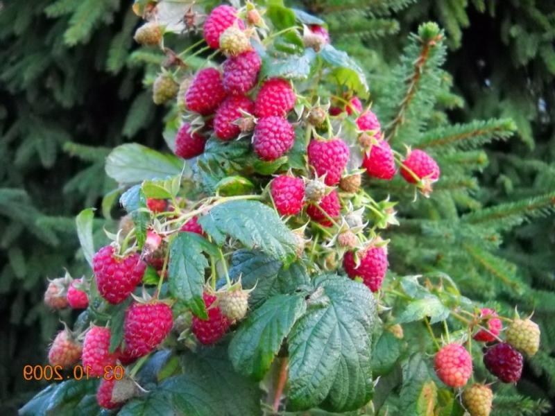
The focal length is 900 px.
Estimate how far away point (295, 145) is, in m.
0.445
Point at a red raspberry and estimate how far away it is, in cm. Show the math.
Position in the image: (116, 274)
Endpoints: (104, 247), (127, 296)
Size in the image = sqrt((127 - 104)^2 + (296 - 247)^2) = 54 px
Real size: about 2.4 cm
Depth = focal length * real size / size in the image = 900 * 2.4 / 54 = 40.0 cm
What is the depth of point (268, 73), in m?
0.436
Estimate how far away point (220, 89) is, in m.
0.454
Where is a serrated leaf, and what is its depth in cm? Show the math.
Position in the image: (333, 348)
Endpoints: (322, 406), (347, 279)
Size in the image = sqrt((347 - 322)^2 + (406 - 279)^2) = 129 px
Real size: about 5.9 cm
Depth = focal length * real size / size in the image = 900 * 5.9 / 129 = 41.2 cm
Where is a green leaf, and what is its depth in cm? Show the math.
Position in the image: (251, 228)
Endpoints: (208, 212), (296, 245)
Size in the image = sqrt((296 - 208)^2 + (245 - 212)^2) = 94 px
Real size: about 4.1 cm
Depth = focal length * real size / size in the image = 900 * 4.1 / 94 = 39.3 cm
